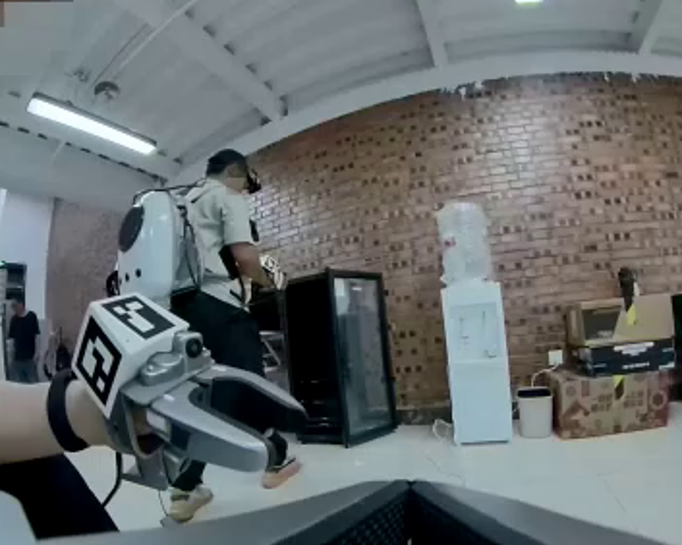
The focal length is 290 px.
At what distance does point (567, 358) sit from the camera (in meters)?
1.354

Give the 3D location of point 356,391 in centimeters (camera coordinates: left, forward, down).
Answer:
(-7.5, 166.9, 71.0)

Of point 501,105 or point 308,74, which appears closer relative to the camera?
point 501,105

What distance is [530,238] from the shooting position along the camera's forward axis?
160.4 cm

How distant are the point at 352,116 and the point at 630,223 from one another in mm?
2179

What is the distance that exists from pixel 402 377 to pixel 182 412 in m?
1.824

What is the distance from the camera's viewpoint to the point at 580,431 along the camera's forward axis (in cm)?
95.3

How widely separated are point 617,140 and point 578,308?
1331 mm

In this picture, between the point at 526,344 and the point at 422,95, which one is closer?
the point at 526,344

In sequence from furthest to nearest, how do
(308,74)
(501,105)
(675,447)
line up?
(308,74)
(501,105)
(675,447)

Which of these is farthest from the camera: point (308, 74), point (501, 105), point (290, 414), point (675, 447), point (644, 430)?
point (308, 74)

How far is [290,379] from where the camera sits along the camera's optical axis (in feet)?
5.925

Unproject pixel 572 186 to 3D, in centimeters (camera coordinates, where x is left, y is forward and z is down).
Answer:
(-143.8, 152.7, -63.9)

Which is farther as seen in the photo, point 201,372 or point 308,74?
point 308,74

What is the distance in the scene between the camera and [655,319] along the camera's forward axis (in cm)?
90.5

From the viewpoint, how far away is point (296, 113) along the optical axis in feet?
8.512

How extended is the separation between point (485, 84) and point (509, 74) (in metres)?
0.201

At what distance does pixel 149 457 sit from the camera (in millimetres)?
194

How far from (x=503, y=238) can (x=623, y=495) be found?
5.045 ft

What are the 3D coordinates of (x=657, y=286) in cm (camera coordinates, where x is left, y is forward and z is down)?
(-191.8, 116.0, -2.9)

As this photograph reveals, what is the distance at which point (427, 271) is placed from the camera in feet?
6.150

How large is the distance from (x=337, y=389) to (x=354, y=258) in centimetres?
93.7

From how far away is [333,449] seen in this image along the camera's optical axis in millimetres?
1509
